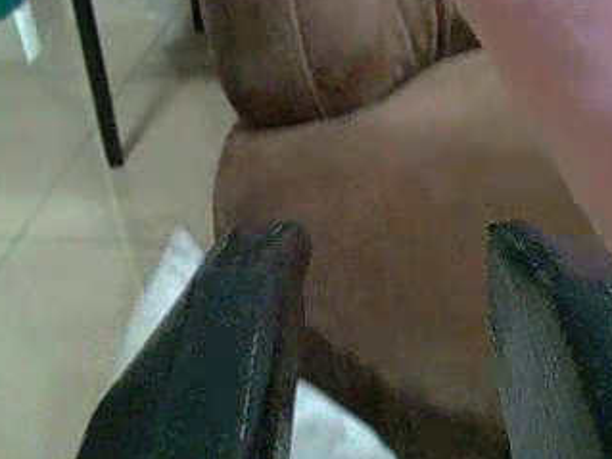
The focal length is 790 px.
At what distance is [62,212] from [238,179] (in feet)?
2.051

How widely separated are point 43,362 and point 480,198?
2.039 ft

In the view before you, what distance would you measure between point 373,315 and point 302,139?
0.640 feet

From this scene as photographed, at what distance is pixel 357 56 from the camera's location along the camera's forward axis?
636 millimetres

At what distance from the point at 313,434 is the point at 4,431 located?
1.809ft

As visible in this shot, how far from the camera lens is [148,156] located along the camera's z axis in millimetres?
1255

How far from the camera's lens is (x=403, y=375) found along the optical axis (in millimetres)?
468

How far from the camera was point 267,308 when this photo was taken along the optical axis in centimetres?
7.5

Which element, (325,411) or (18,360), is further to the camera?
(18,360)

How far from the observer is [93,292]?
3.345 ft

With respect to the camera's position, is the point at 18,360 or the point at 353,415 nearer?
the point at 353,415

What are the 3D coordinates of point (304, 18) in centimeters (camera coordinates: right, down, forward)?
(-0.1, -16.3, 59.0)

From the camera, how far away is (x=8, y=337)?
0.971 meters

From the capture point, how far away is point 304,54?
0.604 meters

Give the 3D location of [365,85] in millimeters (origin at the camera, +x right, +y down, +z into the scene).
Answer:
(51, -122, 654)

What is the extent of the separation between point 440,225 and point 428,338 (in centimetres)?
8.4

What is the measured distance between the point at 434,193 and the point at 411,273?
0.238ft

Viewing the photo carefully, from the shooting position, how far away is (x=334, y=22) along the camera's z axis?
1.987 feet

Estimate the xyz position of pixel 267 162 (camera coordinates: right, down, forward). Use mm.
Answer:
(-30, -53, 615)

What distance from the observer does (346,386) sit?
496mm
